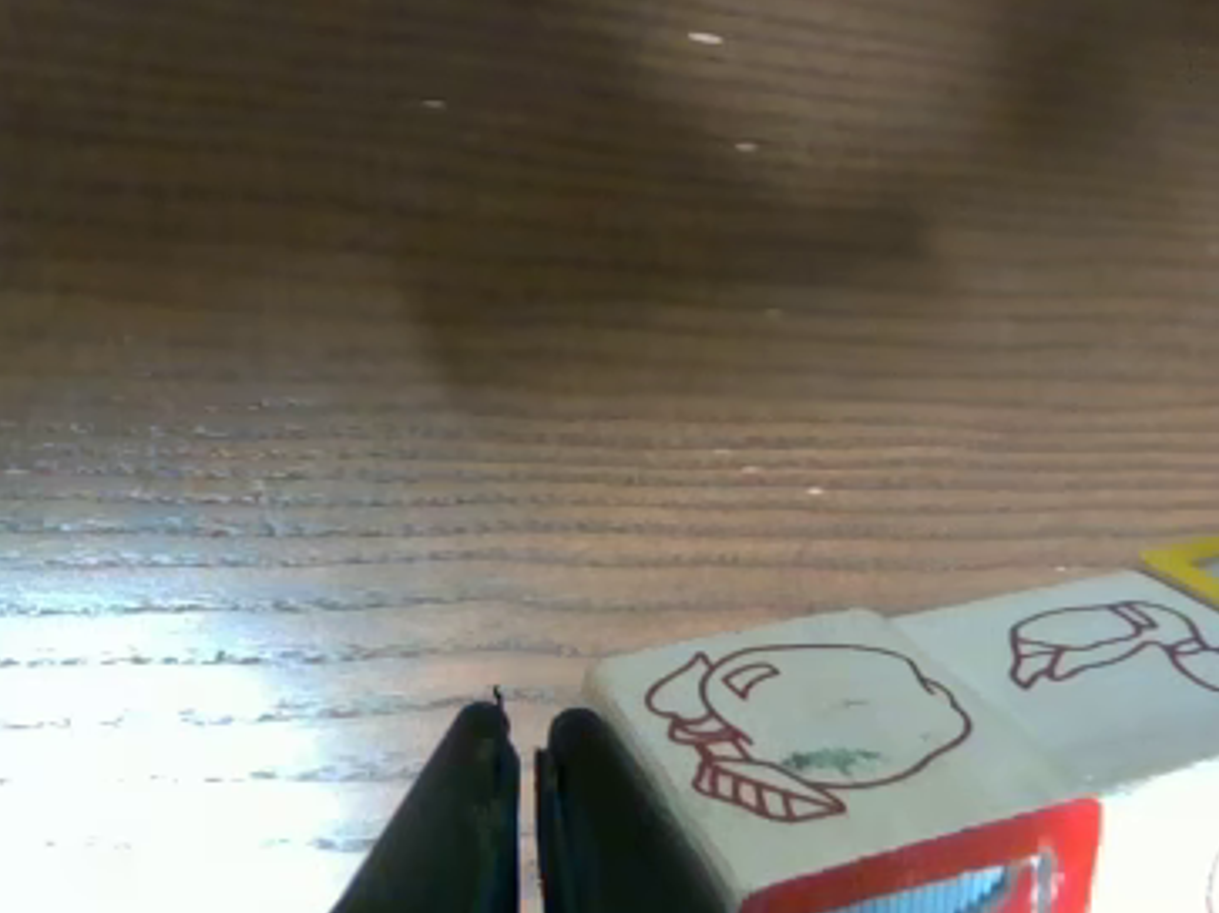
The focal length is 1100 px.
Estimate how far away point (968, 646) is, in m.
0.095
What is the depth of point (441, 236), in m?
0.156
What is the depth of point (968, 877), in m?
0.075
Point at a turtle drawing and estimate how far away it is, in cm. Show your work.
Pixel: (814, 723)
Endpoints: (669, 733), (968, 733)
Apparent size = 968 - 669 = 299 px
Real size: about 2.3 cm
Depth = focal length * real size / apparent size = 1100 * 2.3 / 299 = 8.5 cm
